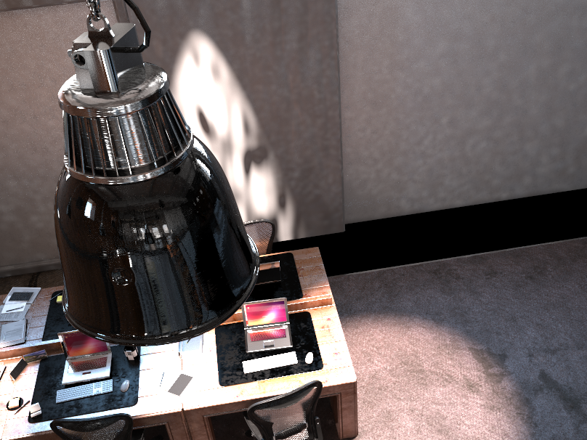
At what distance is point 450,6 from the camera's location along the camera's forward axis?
6556mm

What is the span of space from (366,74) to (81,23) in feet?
9.45

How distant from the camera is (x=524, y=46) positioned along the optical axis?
6.93 meters

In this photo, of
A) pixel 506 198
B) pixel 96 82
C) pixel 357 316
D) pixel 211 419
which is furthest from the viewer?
pixel 506 198

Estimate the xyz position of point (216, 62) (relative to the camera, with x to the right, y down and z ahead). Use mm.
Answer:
(-731, -1506, 6192)

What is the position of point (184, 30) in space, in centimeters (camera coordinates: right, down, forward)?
(-100, -174, 598)

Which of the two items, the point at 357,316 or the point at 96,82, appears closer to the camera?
the point at 96,82

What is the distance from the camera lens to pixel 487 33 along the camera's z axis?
6.79 metres

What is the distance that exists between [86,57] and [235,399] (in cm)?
420

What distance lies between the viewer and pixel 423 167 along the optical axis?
7633 mm

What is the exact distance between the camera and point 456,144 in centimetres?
752

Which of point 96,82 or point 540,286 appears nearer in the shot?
point 96,82

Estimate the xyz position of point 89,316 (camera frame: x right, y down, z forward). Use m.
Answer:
(-0.42, 0.20, 1.32)

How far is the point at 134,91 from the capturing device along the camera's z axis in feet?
3.76

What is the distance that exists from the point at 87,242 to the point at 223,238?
264 millimetres

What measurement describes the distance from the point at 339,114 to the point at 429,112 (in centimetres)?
117

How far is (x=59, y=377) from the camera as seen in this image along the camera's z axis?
17.3 feet

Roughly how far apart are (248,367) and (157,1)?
3.31 m

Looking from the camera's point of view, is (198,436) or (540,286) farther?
(540,286)

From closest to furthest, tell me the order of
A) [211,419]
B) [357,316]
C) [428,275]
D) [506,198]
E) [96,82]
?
[96,82], [211,419], [357,316], [428,275], [506,198]

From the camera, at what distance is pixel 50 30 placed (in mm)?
6121

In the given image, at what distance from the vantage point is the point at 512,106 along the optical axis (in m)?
7.33

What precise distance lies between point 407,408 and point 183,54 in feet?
12.6
